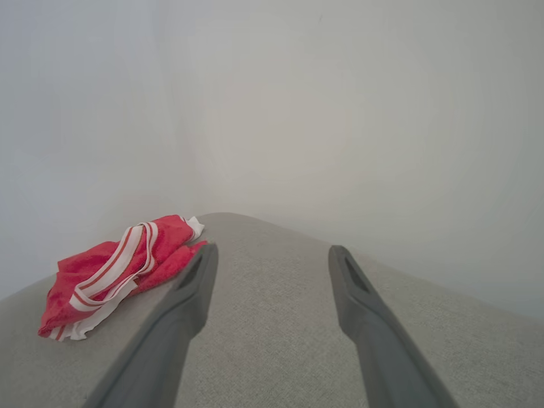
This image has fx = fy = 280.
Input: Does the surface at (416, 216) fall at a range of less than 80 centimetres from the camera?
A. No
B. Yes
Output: B
